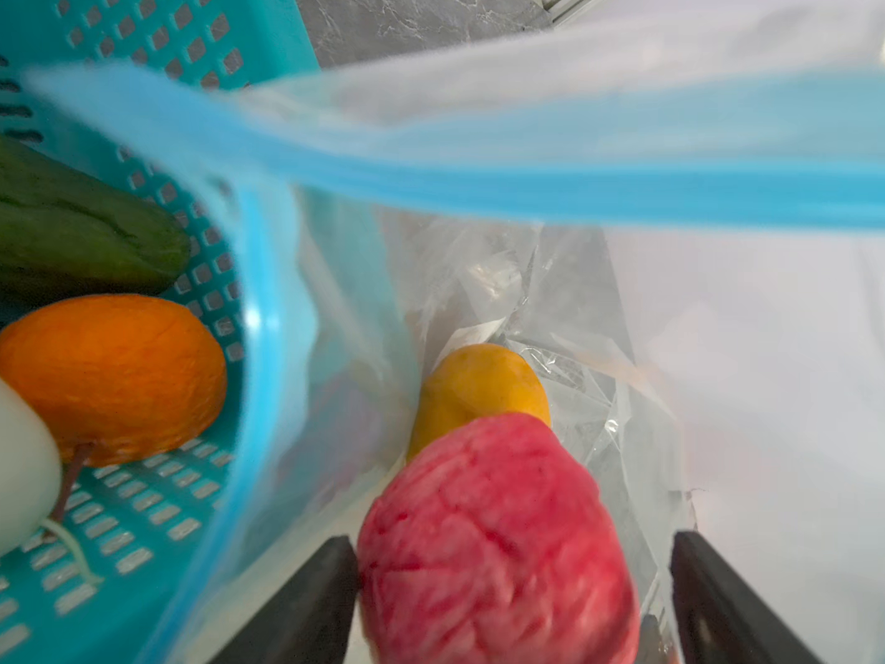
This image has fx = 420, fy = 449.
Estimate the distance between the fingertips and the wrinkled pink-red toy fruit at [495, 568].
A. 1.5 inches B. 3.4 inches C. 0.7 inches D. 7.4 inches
C.
